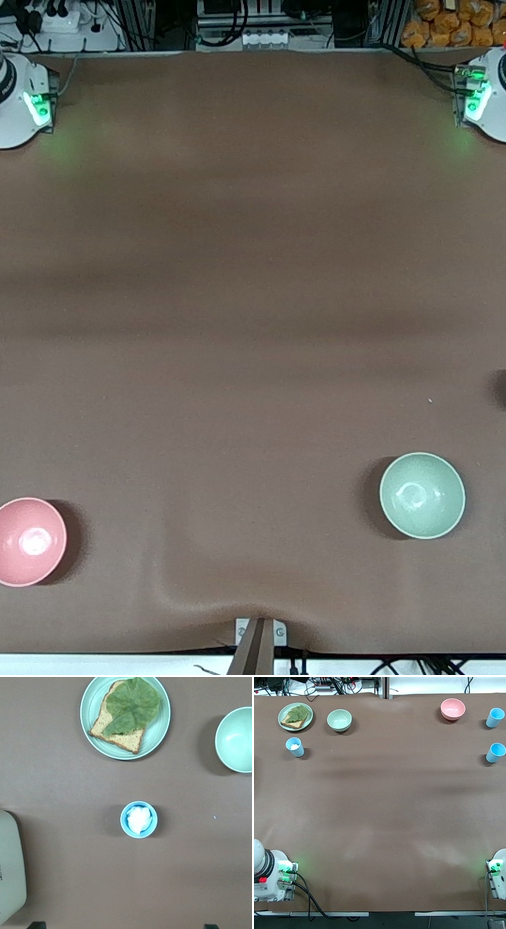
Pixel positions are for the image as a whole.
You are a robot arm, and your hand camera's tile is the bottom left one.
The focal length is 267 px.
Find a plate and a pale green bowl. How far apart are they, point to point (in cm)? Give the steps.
Plate: at (156, 732), depth ≈ 60.4 cm
Pale green bowl: at (248, 740), depth ≈ 60.0 cm
Offset in the image plane ≈ 20.8 cm
Depth offset = 60.4 - 60.0 = 0.4 cm
Straight-line distance = √(offset in the image plane² + depth offset²) = √(20.8² + 0.4²) = 20.8 cm
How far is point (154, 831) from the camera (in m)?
0.643
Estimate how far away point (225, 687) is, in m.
0.597
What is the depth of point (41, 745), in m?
0.619
